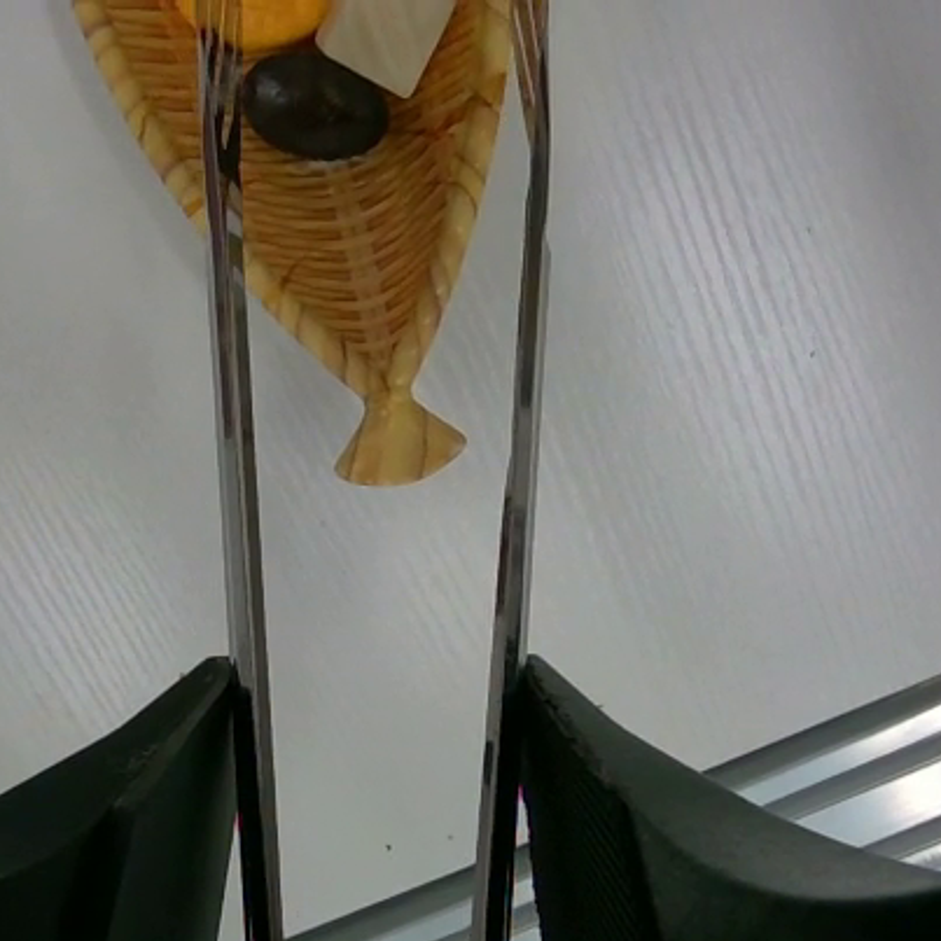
the wicker tray at pixel [358, 244] distance to camera = 24 centimeters
the food at pixel [311, 106]_width = 2 centimeters
distance between the wicker tray at pixel [358, 244] and the food at pixel [311, 106] = 3 centimeters
real length of the food at pixel [311, 106] = 4 centimeters
camera range to the food at pixel [311, 106] = 22 centimeters
